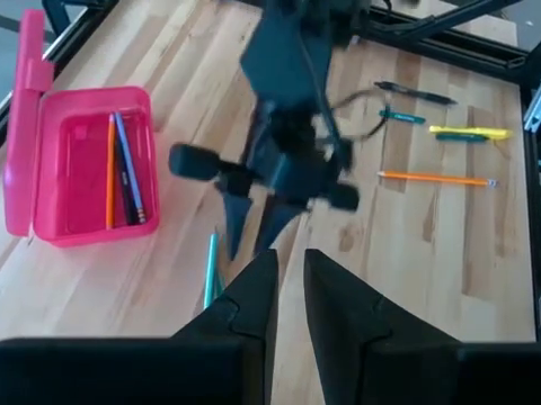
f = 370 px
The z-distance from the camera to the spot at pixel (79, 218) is 17.4 in.
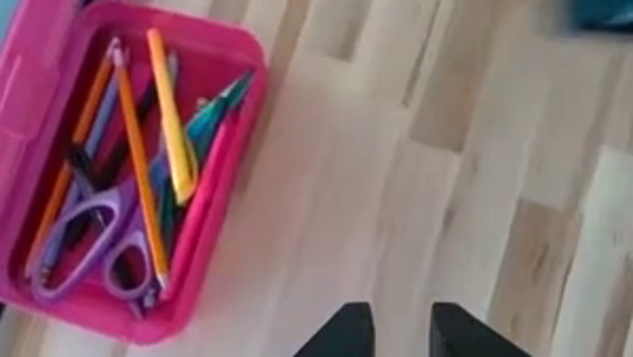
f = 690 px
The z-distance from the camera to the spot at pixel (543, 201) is 17.6 in.
